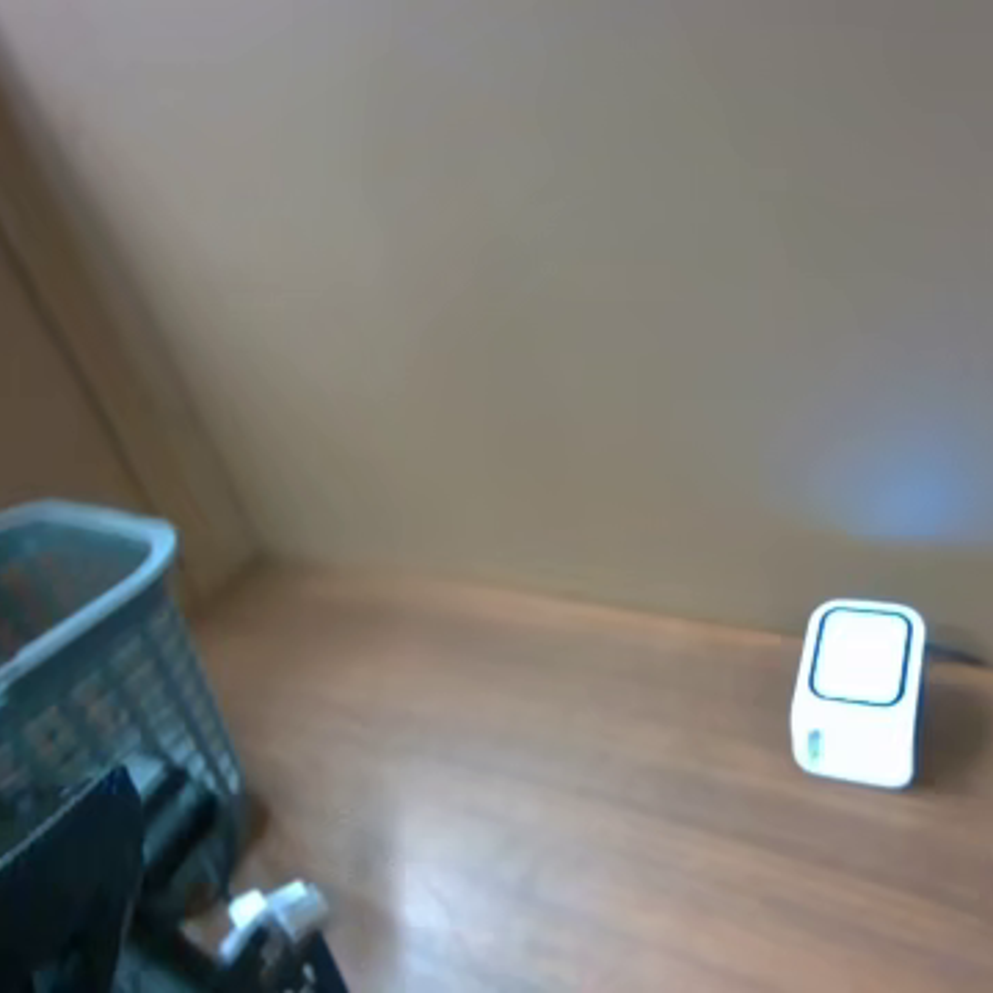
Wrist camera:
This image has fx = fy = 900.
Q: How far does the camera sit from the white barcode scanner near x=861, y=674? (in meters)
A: About 0.686 m.
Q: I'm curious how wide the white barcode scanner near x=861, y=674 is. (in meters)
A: 0.090 m wide.
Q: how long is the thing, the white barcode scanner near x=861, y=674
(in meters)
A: About 0.137 m.
